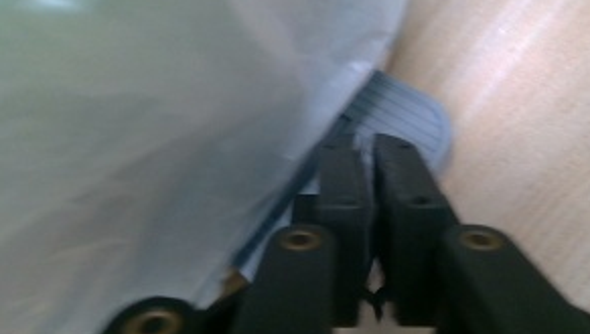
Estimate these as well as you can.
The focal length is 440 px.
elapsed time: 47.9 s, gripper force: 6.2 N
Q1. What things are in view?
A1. A black gripper, a ribbed object with a rounded end, a pale translucent sheet or bag, and a wood-look surface are in view.

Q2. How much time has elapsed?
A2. 47.9 s

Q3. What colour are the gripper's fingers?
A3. The gripper's fingers are black.

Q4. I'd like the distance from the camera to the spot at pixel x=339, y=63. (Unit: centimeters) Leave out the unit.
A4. 9.8

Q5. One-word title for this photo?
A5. Gripping

